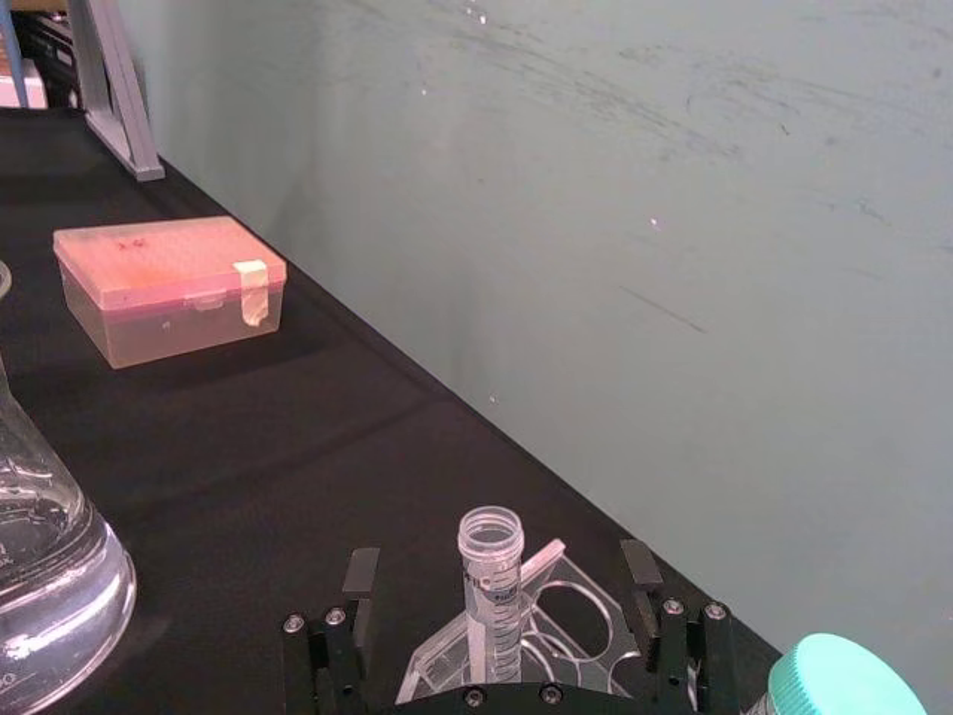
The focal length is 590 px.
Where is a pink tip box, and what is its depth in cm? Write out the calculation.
Position in the image: (164, 289)
Endpoints: (66, 300), (285, 282)
Apparent size = √((285 − 66)² + (300 − 282)²) = 220 px
Real size ≈ 13.6 cm
Distance from the camera = focal length × real size ÷ apparent size = 590 × 13.6 ÷ 220 = 36.5 cm
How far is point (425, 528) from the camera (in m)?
0.312
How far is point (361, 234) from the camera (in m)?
0.993
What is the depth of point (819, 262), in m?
0.547
